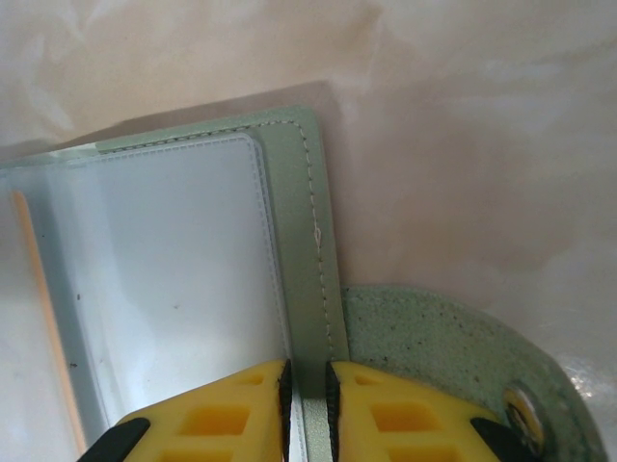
Estimate the distance from the camera to point (187, 348). 0.100m
From this vantage point, how far off is point (425, 268)? 0.083m
How far is point (365, 286) from where the picture was taken? 0.088m
Out of point (101, 203) and point (20, 368), which one is the farther away? point (20, 368)
How far does point (60, 330) lie from the point of view of this shot? 0.111m
Tell me the distance from the viewpoint to point (95, 153). 0.098m
